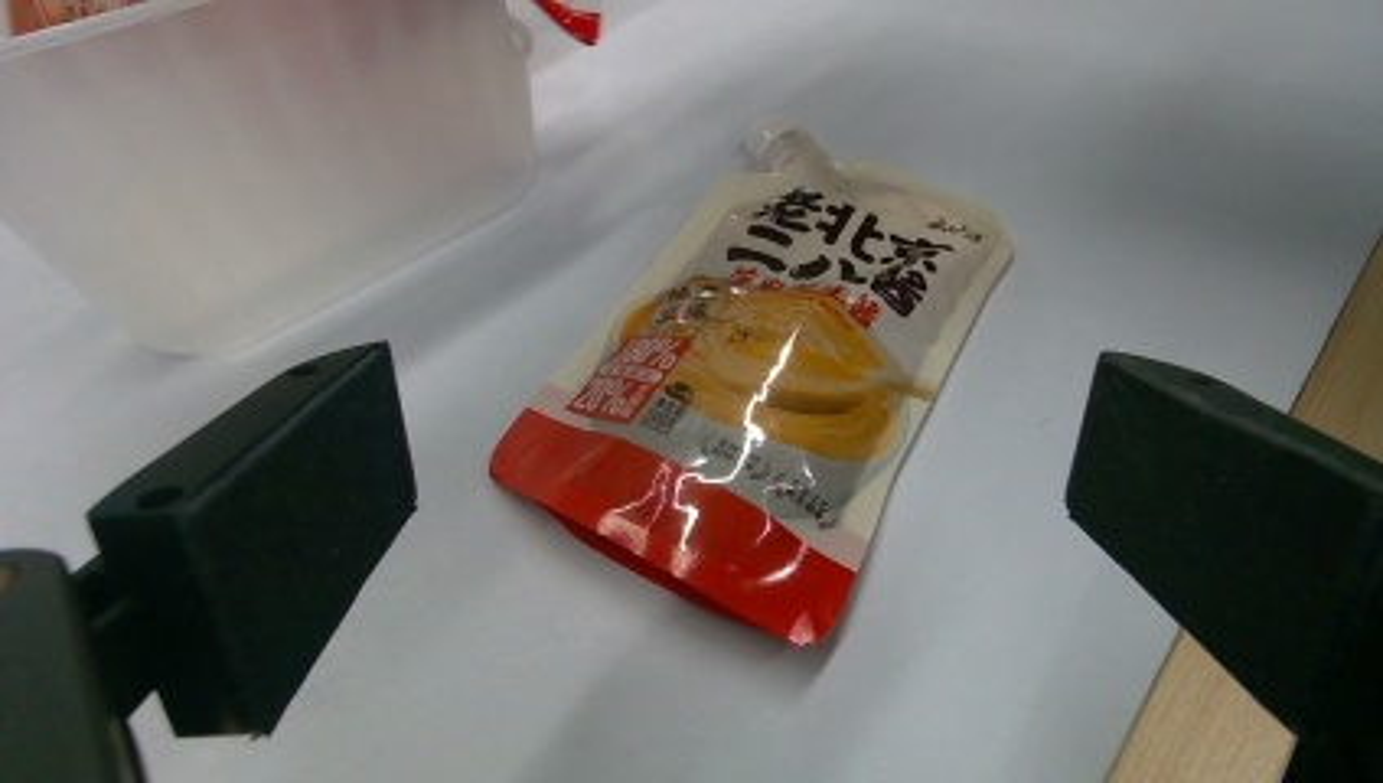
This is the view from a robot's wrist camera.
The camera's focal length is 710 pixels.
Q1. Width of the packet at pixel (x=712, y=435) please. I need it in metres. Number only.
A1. 0.089

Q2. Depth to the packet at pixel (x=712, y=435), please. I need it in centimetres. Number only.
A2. 16.1

